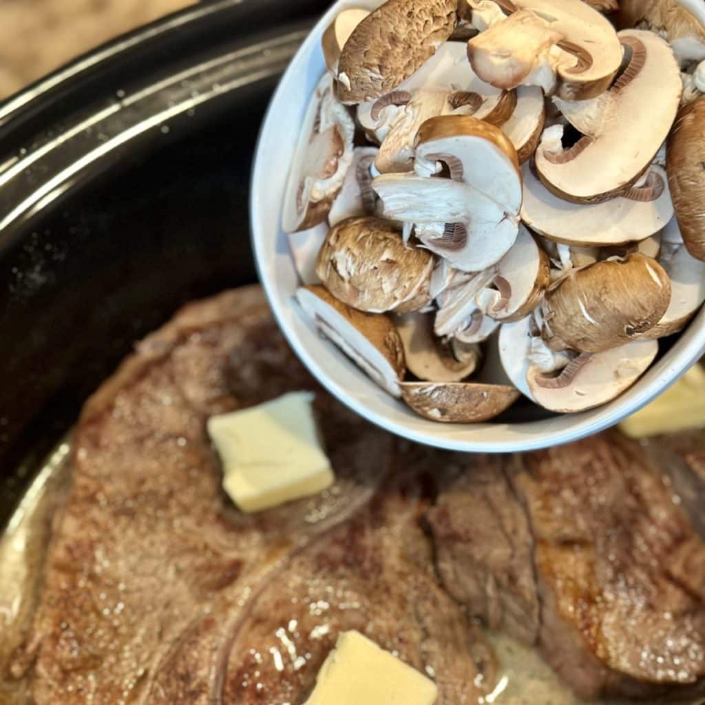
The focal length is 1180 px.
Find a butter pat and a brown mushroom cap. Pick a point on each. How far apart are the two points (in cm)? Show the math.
Butter pat: pixel (271, 452), depth ≈ 37.9 cm
Brown mushroom cap: pixel (615, 127), depth ≈ 30.1 cm
Gap in the image plane ≈ 12.9 cm
Depth gap = 37.9 - 30.1 = 7.8 cm
Distance = sqrt(gap in the image plane^2 + depth gap^2) = sqrt(12.9^2 + 7.8^2) = 15.1 cm
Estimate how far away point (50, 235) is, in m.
0.368
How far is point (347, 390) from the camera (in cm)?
33.5
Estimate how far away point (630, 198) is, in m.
0.304
